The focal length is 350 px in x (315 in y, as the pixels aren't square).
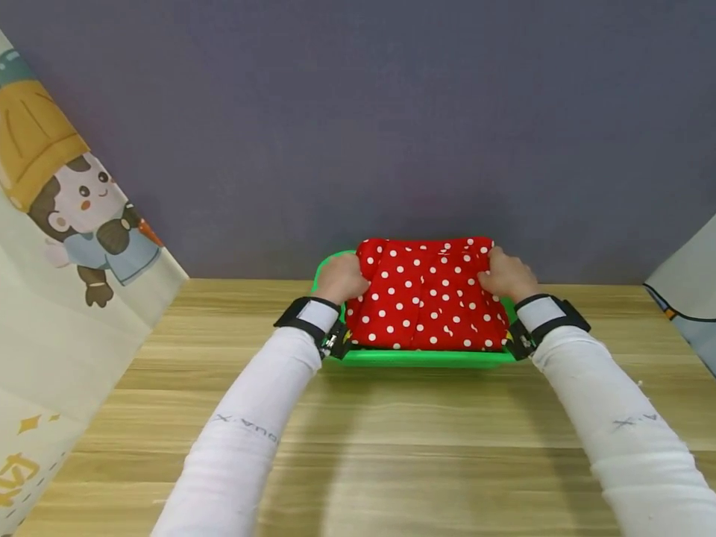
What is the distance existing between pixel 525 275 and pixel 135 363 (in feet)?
2.152

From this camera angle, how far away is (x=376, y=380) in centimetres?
57.5

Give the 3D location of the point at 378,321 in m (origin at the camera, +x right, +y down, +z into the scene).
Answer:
(0.033, 0.093, 0.543)

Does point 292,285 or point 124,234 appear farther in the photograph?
point 292,285

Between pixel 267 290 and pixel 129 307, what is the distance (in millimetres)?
248

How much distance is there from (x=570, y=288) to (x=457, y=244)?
335mm

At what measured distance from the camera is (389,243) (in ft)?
1.913

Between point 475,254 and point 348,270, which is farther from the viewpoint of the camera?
point 475,254

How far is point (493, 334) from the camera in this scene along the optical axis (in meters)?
0.523

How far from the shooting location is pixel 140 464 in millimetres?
494

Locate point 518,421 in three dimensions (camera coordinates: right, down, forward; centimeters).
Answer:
(24.2, 25.8, 50.9)

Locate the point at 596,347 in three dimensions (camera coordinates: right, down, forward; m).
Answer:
(0.237, 0.087, 0.330)

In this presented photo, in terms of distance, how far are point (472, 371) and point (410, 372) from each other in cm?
10.4

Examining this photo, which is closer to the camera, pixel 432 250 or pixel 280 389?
pixel 280 389

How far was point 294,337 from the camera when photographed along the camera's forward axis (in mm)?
377

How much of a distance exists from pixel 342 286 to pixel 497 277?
20.9 cm

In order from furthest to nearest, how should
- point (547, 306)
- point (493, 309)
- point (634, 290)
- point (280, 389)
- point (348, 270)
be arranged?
point (634, 290) > point (493, 309) > point (348, 270) > point (547, 306) > point (280, 389)

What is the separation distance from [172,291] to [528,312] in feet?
2.266

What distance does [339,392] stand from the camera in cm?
56.7

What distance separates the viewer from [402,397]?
553 mm

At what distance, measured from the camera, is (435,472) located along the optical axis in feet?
1.521

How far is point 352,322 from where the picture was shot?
53.9 cm

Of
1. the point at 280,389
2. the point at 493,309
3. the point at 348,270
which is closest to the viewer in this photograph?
the point at 280,389
